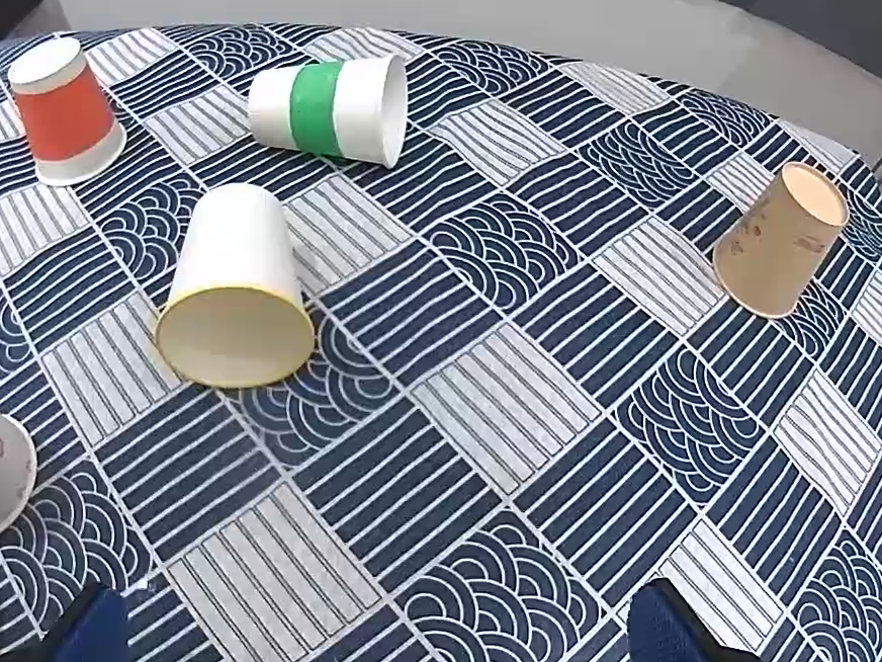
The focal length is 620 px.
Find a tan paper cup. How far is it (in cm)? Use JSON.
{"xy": [233, 327], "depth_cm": 28.7}
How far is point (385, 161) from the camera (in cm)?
37.1
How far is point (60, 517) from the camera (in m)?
0.292
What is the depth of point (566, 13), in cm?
61.0
